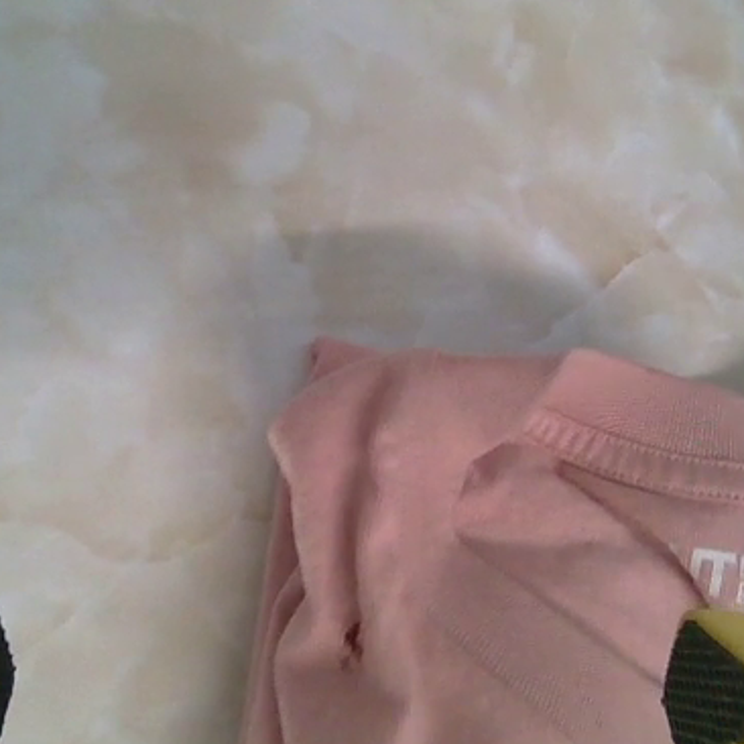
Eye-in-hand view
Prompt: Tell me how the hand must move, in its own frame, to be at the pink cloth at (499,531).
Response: 3.6 centimeters right, 4.1 centimeters down and 7.3 centimeters forward

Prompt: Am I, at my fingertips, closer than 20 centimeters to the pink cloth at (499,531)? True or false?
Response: True

